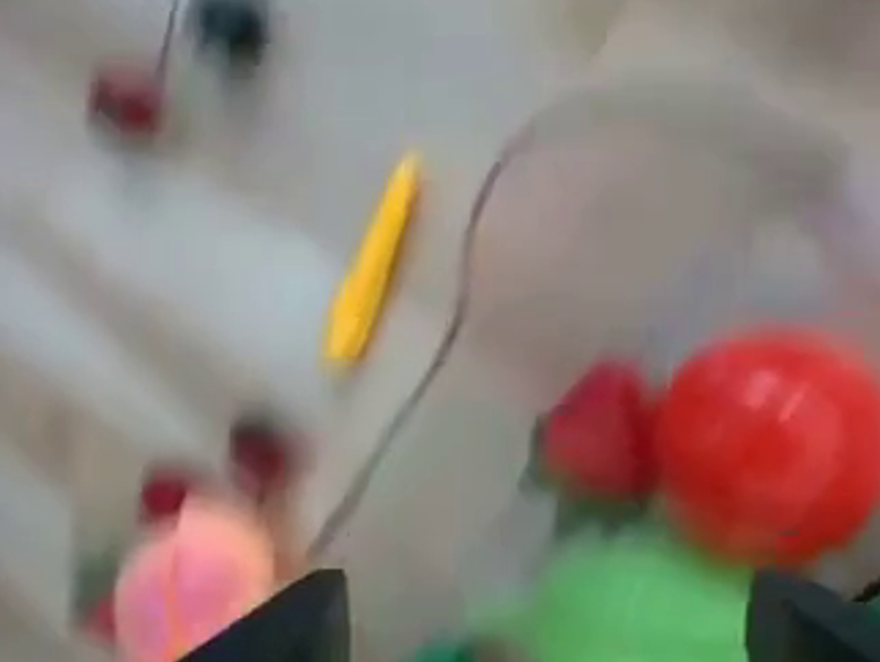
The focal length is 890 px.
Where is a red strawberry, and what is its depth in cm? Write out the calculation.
Pixel: (597, 460)
Edge pixels: (597, 365), (597, 499)
Span in pixels = 499 - 365 = 134 px
Real span ≈ 3.4 cm
Distance from the camera = focal length · real span / span in pixels = 890 · 3.4 / 134 = 22.6 cm
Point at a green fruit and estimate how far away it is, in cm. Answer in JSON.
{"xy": [629, 625], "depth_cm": 20.3}
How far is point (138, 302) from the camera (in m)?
0.323
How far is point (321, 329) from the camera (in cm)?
29.2
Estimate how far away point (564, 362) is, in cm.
26.0
